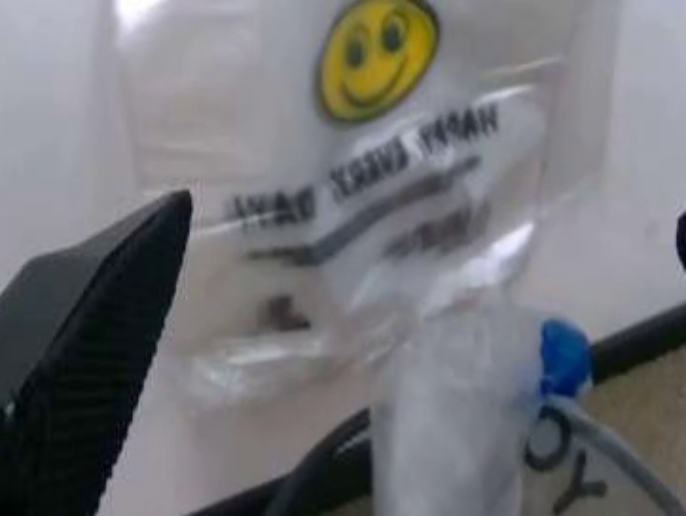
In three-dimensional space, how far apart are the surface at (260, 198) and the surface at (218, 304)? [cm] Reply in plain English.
The distance separating the surface at (260, 198) and the surface at (218, 304) is roughly 6.2 centimetres.
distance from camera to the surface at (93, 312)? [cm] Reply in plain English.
The picture puts the surface at (93, 312) at a depth of 9.1 centimetres.
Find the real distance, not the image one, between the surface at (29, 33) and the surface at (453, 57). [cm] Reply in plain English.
Taking depth into account, the surface at (29, 33) and the surface at (453, 57) are 26.5 centimetres apart.
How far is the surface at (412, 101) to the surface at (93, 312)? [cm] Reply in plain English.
The actual distance between the surface at (412, 101) and the surface at (93, 312) is close to 35.4 centimetres.
